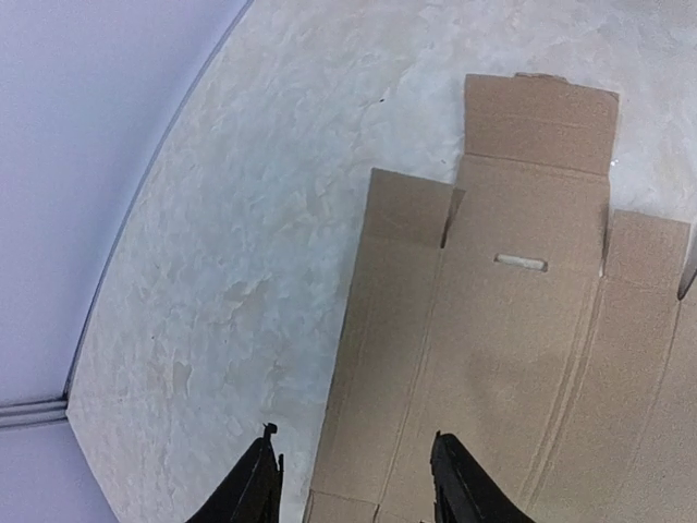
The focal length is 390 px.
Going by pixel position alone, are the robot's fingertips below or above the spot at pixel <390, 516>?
Above
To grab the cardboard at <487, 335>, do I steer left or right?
Right
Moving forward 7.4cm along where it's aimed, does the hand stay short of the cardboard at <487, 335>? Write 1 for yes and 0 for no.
1
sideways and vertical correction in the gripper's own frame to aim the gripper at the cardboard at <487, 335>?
7.8cm right, 4.1cm down
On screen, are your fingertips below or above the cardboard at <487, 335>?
Below
